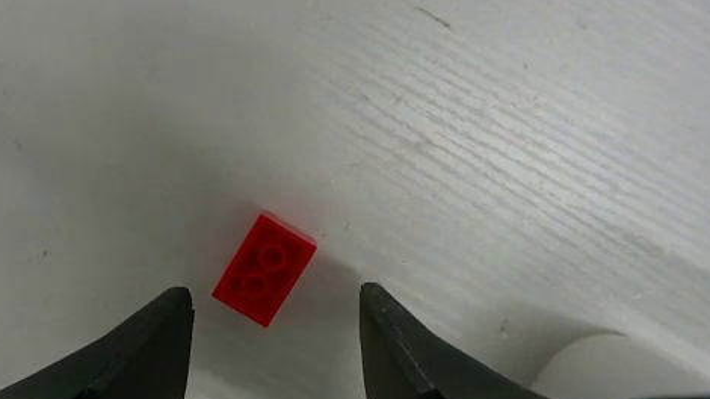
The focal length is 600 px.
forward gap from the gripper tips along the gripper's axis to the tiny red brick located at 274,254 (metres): 0.010
